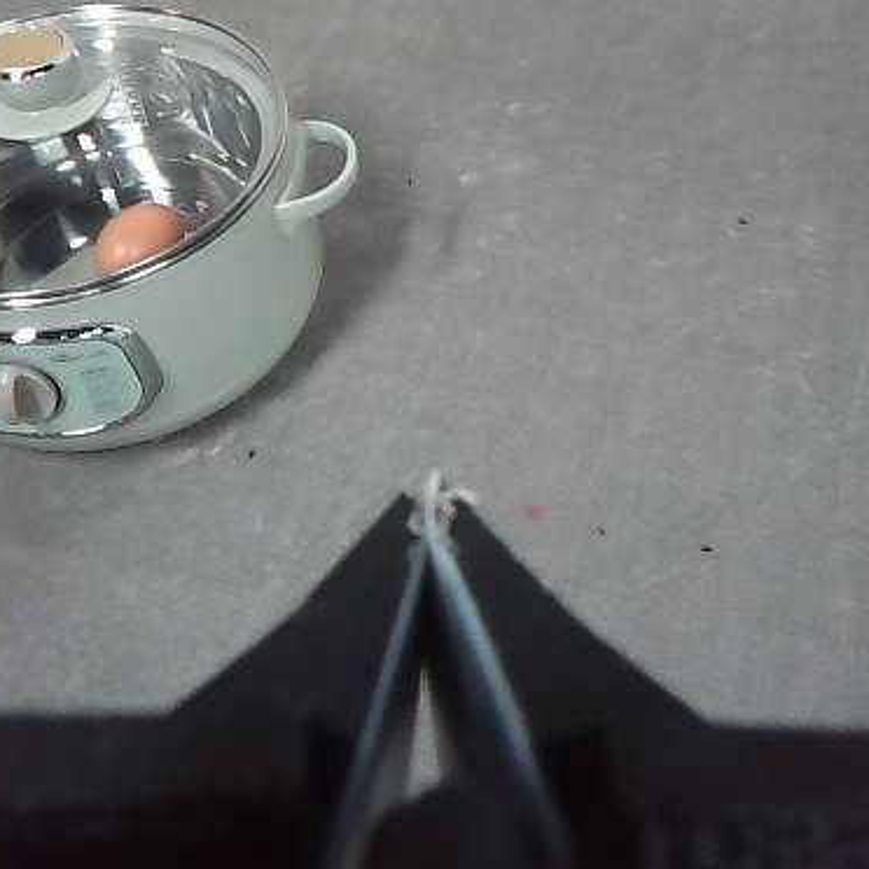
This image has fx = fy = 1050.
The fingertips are 36 centimetres off the table.
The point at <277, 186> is 12 centimetres above the table.
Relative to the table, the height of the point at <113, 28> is 15 centimetres.
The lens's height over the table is 48 centimetres.
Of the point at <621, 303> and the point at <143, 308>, the point at <621, 303> is lower.
